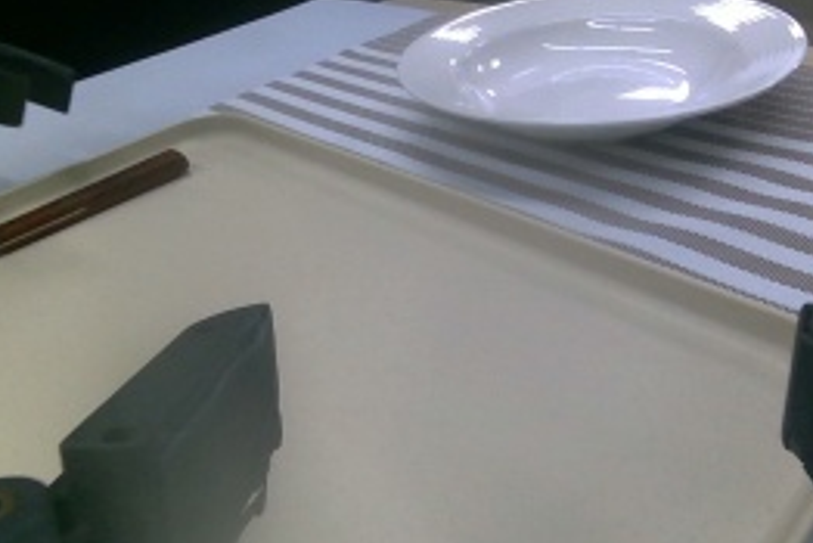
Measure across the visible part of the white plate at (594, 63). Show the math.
True size: about 19.9 cm
Edge pixels: (401, 63), (799, 63)
Size in pixels = 799 - 401 = 398 px
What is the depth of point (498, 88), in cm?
38.8
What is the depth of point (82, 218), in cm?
33.0
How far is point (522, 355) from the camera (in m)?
0.22
